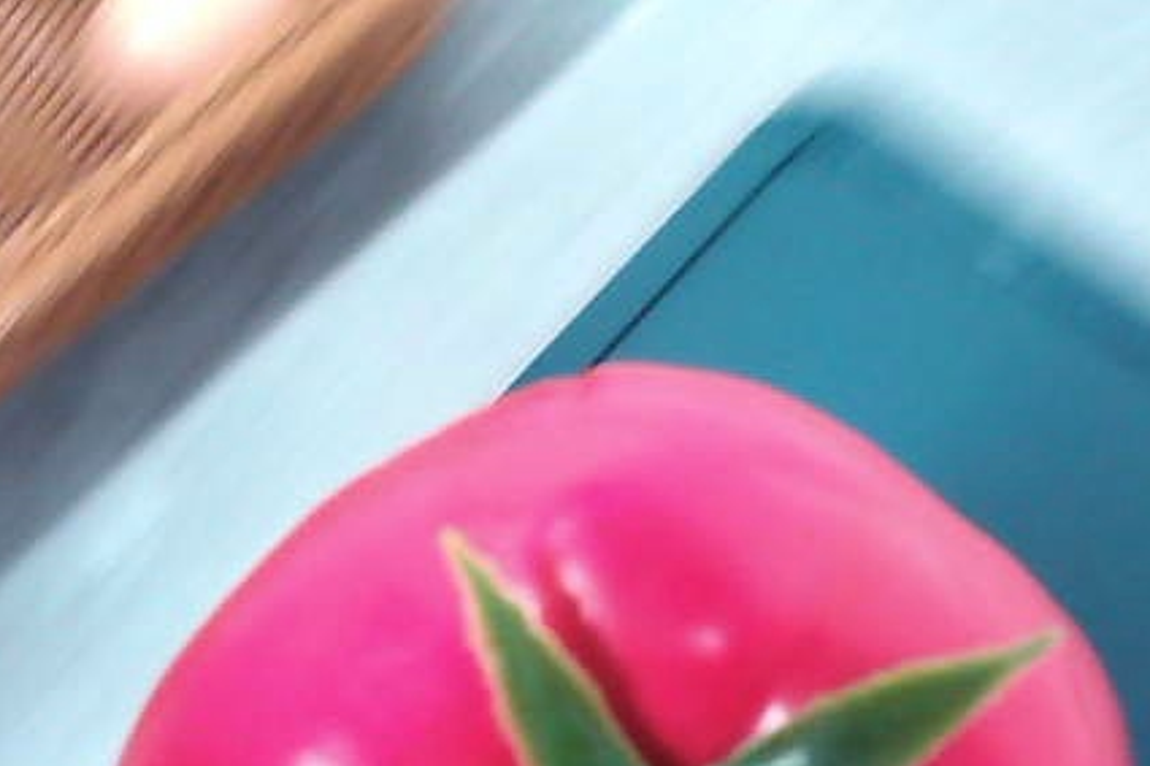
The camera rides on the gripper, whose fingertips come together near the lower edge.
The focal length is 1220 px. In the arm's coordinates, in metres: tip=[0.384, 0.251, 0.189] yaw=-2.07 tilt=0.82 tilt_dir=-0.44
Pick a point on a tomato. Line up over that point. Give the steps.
Tomato: at (626, 745)
Going straight down, the gripper lands at: (629, 762)
Offset right in the image ≈ 0.002 m
Offset up in the image ≈ -0.008 m
Image right, in the arm's axes = (cos(yaw), sin(yaw)) = (cos(-2.07), sin(-2.07)) = (-0.479, -0.878)
Image up, in the arm's axes = (-sin(yaw), cos(yaw)) = (0.878, -0.479)
Move = offset right * image right + offset up * image up = 0.002 * (-0.479, -0.878) + (-0.008) * (0.878, -0.479) = (-0.008, 0.002) m
Target = tip + move = (0.384, 0.251) + (-0.008, 0.002) = (0.376, 0.253) m
Length of the move = sqrt((-0.008)^2 + 0.002^2) = 0.008 m
Lined up already (within 0.02 m)? 0.008 < 0.02, so yes
